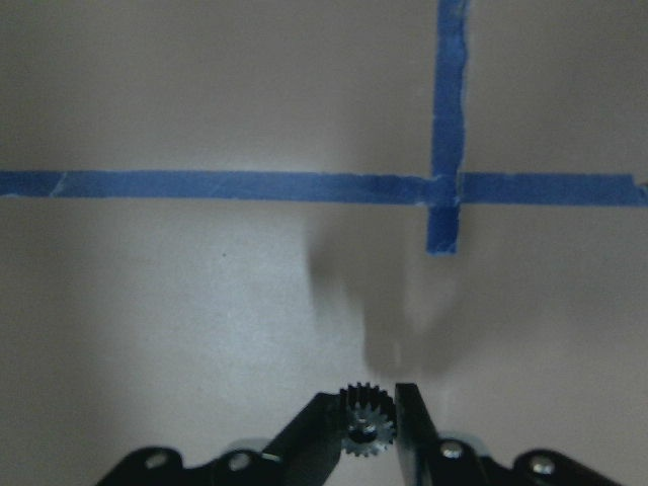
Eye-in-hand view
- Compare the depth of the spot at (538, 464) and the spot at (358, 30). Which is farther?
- The spot at (358, 30).
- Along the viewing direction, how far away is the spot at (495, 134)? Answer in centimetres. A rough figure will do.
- 14 cm.
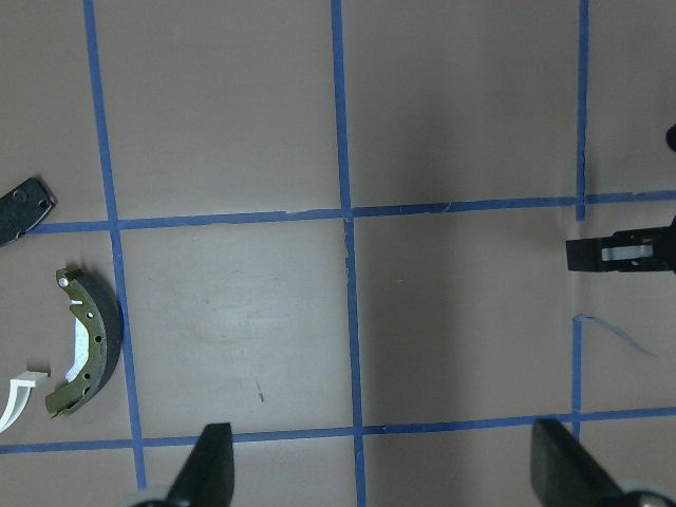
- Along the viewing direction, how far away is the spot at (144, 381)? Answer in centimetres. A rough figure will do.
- 52 cm.
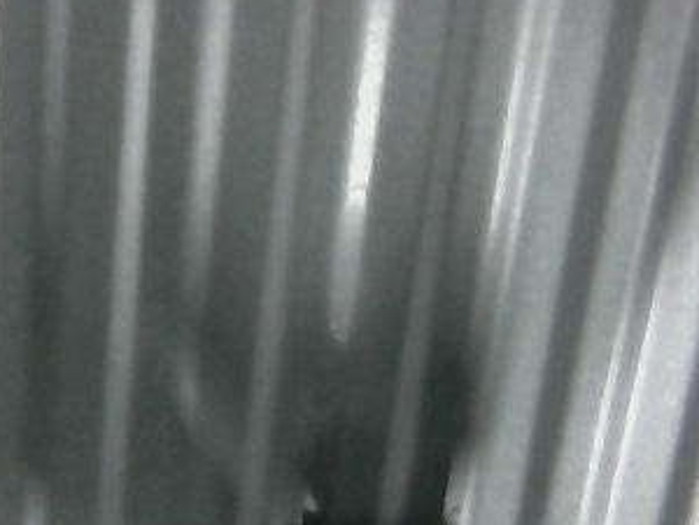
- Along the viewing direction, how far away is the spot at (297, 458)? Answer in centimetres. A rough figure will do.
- 16 cm.
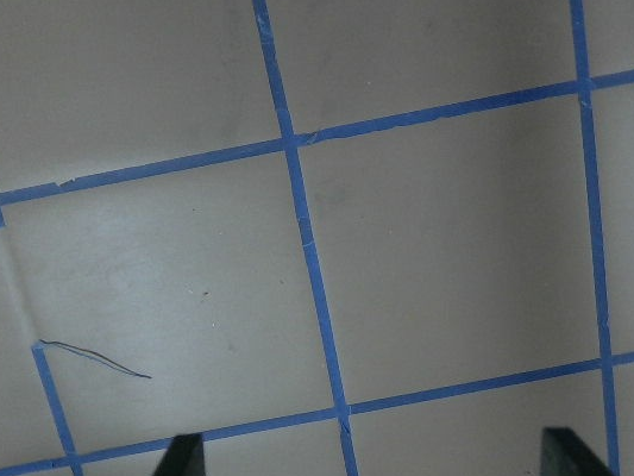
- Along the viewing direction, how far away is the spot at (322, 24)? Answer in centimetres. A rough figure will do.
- 43 cm.
